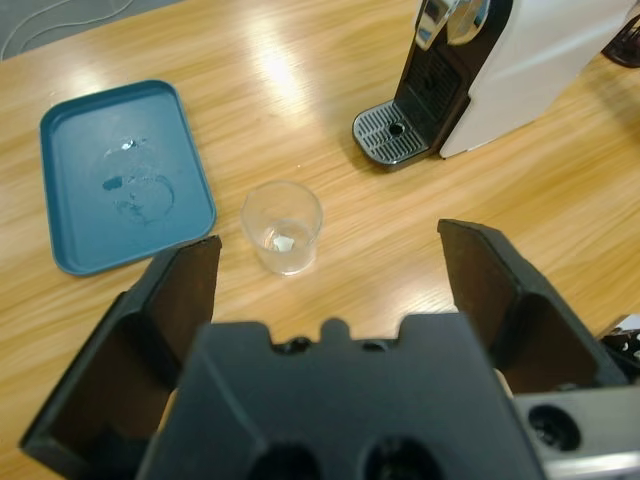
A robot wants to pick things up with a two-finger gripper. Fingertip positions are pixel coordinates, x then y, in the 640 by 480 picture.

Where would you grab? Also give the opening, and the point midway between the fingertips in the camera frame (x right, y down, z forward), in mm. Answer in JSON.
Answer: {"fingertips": [[40, 195], [64, 187]], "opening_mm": 28, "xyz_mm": [-314, -77, 334]}

